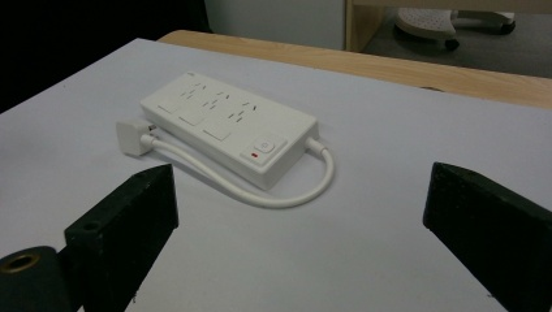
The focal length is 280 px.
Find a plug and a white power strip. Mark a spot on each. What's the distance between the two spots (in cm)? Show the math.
Plug: at (133, 128), depth ≈ 29.6 cm
White power strip: at (246, 130), depth ≈ 28.2 cm
Gap in the image plane ≈ 12.1 cm
Depth gap = 29.6 - 28.2 = 1.4 cm
Distance = √(gap in the image plane² + depth gap²) = √(12.1² + 1.4²) = 12.2 cm
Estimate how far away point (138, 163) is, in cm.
31.0
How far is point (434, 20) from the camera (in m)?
1.554
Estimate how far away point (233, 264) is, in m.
0.213
